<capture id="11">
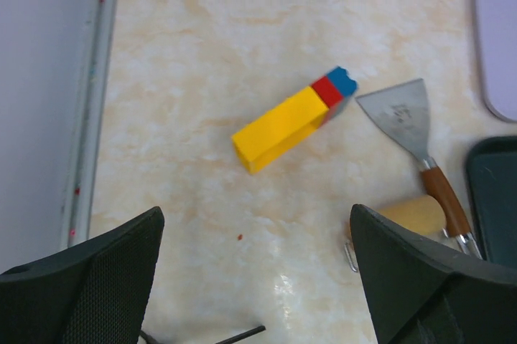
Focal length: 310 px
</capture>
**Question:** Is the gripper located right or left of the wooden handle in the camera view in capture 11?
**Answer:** Left.

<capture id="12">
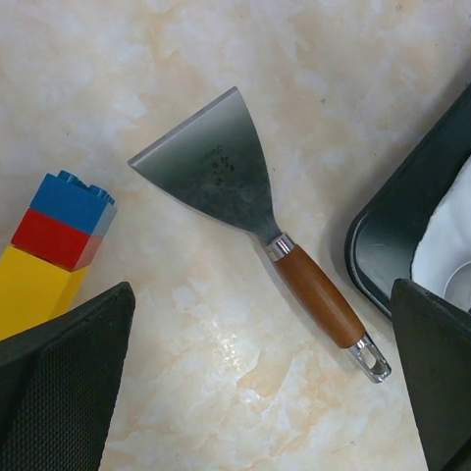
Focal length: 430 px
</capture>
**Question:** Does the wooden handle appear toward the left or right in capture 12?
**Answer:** Right.

